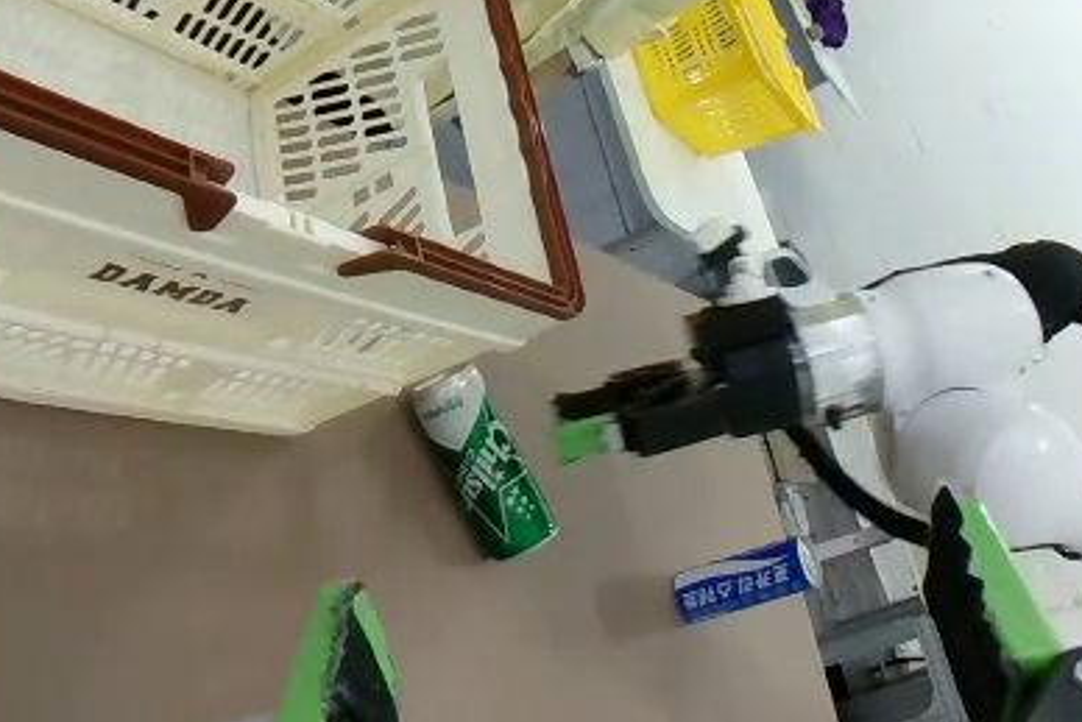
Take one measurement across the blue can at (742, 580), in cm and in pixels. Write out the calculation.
Actual size ≈ 12.8 cm
Edges: (679, 599), (813, 560)
Size in the image = √((813 - 679)² + (599 - 560)²) = 140 px
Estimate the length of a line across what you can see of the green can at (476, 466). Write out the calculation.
Actual size ≈ 4.9 cm
Edges: (453, 478), (516, 447)
Size in the image = √((516 - 453)² + (478 - 447)²) = 70 px
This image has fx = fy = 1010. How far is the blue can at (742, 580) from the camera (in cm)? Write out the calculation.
Distance = focal length · actual size / size in the image = 1010 · 12.8 / 140 = 92.3 cm
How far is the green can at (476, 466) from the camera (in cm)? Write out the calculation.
Distance = focal length · actual size / size in the image = 1010 · 4.9 / 70 = 70.7 cm
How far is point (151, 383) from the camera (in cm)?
44.6
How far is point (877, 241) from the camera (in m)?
4.283
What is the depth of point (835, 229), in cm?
439.7
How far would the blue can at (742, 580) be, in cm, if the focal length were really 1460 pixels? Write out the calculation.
Distance = focal length · actual size / size in the image = 1460 · 12.8 / 140 = 133.5 cm
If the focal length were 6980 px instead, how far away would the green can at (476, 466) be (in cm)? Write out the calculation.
Distance = focal length · actual size / size in the image = 6980 · 4.9 / 70 = 488.6 cm
